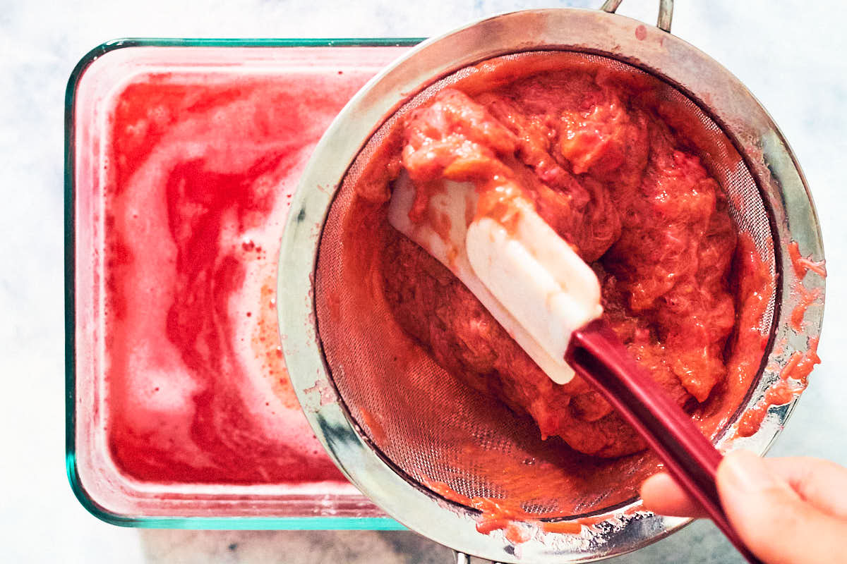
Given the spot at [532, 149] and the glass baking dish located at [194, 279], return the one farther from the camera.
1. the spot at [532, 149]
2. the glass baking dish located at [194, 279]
2
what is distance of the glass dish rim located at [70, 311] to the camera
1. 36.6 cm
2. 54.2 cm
1
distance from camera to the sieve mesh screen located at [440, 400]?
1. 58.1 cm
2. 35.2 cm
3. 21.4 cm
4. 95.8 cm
2
